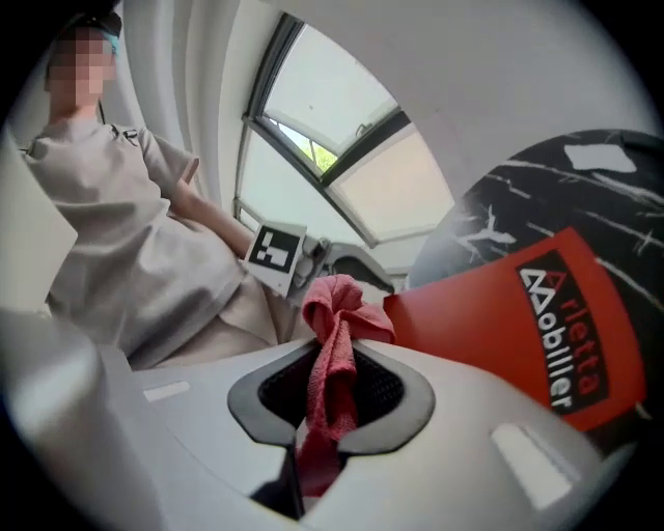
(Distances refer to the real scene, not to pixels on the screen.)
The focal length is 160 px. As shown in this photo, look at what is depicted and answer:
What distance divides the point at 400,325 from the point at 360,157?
3.471 feet

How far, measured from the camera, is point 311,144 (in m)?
1.210

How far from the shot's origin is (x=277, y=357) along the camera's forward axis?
2.73 inches

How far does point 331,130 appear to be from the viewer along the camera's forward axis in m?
1.087

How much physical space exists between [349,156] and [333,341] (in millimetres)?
1135

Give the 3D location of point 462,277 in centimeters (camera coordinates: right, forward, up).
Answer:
(14.7, 14.8, -1.7)

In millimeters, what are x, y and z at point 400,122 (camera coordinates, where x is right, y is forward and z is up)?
(351, 607, 716)

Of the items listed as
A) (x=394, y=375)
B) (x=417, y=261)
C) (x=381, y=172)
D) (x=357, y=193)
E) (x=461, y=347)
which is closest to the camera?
(x=394, y=375)

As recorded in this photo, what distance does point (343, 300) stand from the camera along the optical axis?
0.351 ft

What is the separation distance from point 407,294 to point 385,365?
0.153m

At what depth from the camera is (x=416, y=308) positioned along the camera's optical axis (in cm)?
17.2

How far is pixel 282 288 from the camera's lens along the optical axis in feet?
0.597

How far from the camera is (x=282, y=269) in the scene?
18.7 cm

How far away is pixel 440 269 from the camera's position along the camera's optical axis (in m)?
0.214

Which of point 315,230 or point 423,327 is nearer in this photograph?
point 423,327

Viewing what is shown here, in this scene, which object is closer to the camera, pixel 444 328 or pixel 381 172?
pixel 444 328

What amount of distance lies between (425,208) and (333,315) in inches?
47.74

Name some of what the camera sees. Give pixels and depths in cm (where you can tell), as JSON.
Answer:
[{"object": "cloth", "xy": [337, 306], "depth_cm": 10.6}, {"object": "book", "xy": [519, 333]}]
